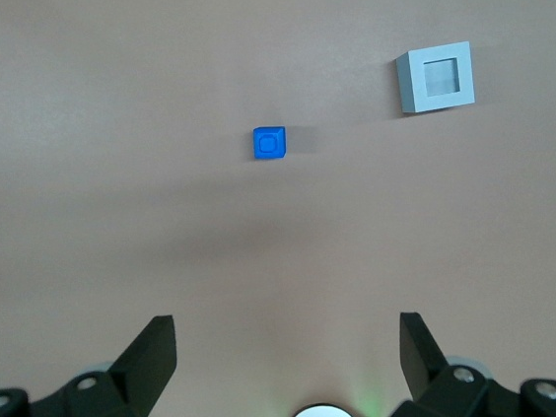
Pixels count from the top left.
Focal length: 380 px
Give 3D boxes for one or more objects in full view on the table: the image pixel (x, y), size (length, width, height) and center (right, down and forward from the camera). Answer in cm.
- blue cube: [430, 79], [9.9, 9.0, 7.9], [24.0, -20.2, 56.6] cm

